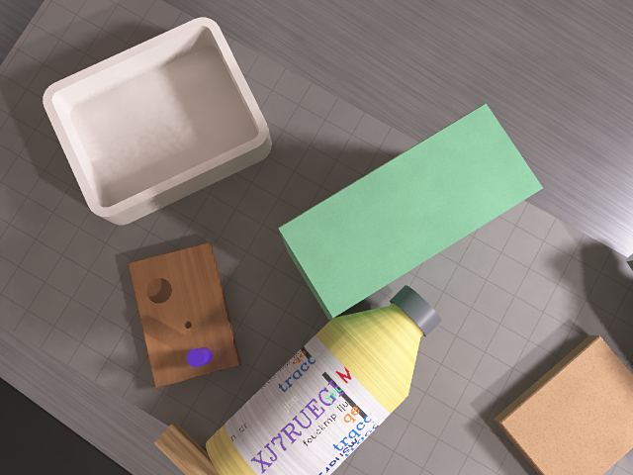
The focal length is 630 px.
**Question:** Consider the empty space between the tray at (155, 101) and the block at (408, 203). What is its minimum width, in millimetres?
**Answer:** Approximately 61 millimetres

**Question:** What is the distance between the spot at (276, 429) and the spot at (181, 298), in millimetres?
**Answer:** Approximately 110 millimetres

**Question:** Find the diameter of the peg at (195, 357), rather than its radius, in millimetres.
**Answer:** Approximately 11 millimetres

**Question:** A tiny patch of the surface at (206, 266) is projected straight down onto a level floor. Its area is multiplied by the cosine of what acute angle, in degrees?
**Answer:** Approximately 0°

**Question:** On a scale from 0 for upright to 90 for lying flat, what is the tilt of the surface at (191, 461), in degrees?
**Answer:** Approximately 90°

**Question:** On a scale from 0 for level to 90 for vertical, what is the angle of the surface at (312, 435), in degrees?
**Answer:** Approximately 10°

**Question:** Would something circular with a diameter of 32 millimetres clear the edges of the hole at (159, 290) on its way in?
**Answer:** No

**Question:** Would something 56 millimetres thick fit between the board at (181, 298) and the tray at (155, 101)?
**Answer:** No

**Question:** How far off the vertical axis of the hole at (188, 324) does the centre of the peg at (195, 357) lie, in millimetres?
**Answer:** Approximately 22 millimetres

